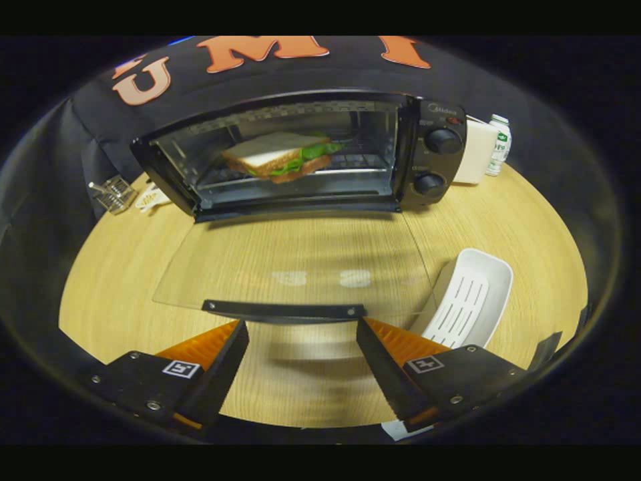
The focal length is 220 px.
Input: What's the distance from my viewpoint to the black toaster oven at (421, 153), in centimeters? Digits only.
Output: 18
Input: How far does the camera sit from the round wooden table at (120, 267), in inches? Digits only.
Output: 11
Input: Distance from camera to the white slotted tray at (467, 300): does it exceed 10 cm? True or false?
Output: True
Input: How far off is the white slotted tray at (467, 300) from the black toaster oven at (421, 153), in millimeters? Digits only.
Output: 170
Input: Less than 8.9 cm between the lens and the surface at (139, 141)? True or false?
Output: False
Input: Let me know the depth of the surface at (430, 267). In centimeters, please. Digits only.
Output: 23
